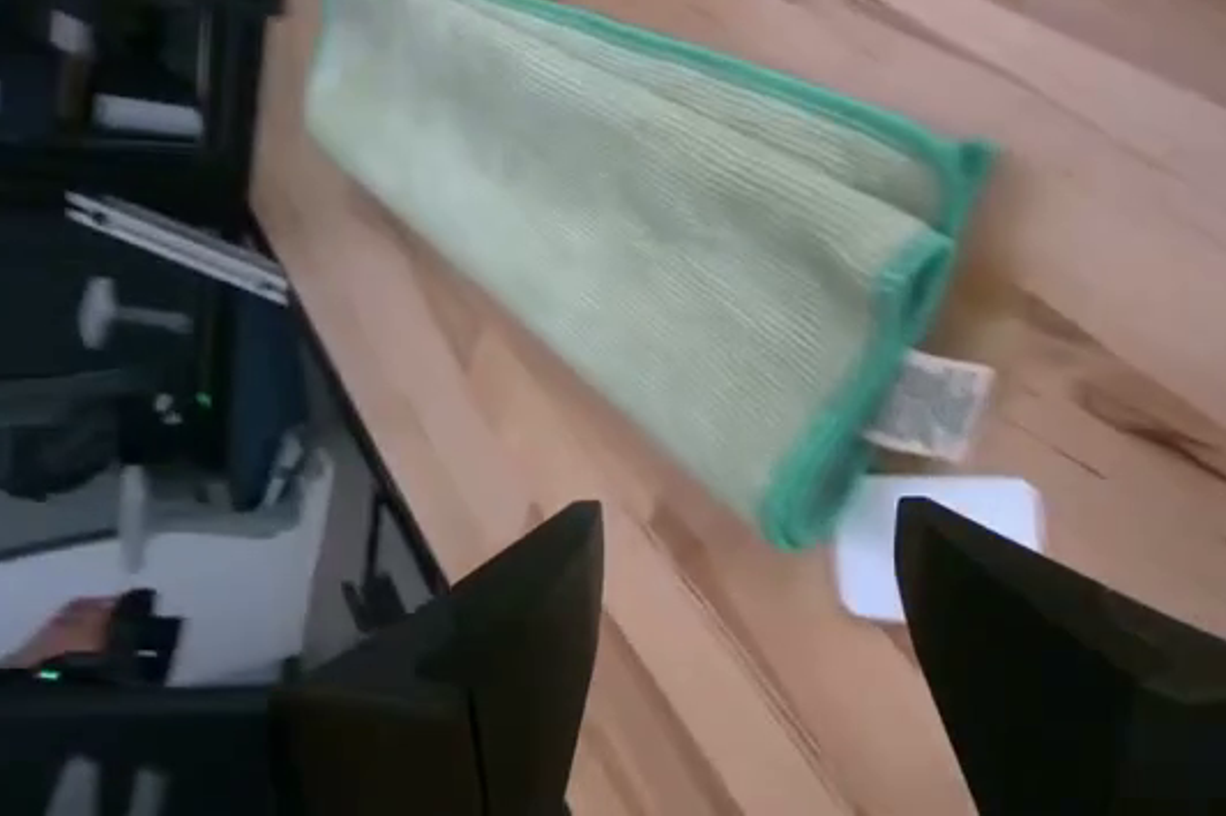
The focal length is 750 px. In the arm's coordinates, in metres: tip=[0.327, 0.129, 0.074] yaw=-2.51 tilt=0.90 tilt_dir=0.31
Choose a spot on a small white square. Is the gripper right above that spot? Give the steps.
Small white square: pixel (869, 554)
Going straight down, the gripper lands at: (1023, 464)
Offset right in the picture ≈ -0.036 m
Offset up in the picture ≈ -0.029 m
Picture right, in the arm's axes = (cos(yaw), sin(yaw)) = (cos(-2.51), sin(-2.51)) = (-0.807, -0.590)
Picture up, in the arm's axes = (-sin(yaw), cos(yaw)) = (0.590, -0.807)
Move = offset right · picture right + offset up · picture up = -0.036 · (-0.807, -0.590) + (-0.029) · (0.590, -0.807) = (0.012, 0.045) m
Goal = tip + move = (0.327, 0.129) + (0.012, 0.045) = (0.339, 0.174) m
Length of the move = √(0.012² + 0.045²) = 0.047 m
Lined up (within 0.02 m)? 0.047 ≥ 0.02, so no
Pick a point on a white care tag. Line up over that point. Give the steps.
White care tag: pixel (929, 411)
Going straight down, the gripper lands at: (1023, 464)
Offset right in the picture ≈ -0.022 m
Offset up in the picture ≈ 0.010 m
Picture right, in the arm's axes = (cos(yaw), sin(yaw)) = (cos(-2.51), sin(-2.51)) = (-0.807, -0.590)
Picture up, in the arm's axes = (-sin(yaw), cos(yaw)) = (0.590, -0.807)
Move = offset right · picture right + offset up · picture up = -0.022 · (-0.807, -0.590) + 0.010 · (0.590, -0.807) = (0.024, 0.005) m
Goal = tip + move = (0.327, 0.129) + (0.024, 0.005) = (0.351, 0.134) m
Length of the move = √(0.024² + 0.005²) = 0.025 m
Lined up already (within 0.02 m)? 0.025 ≥ 0.02, so no
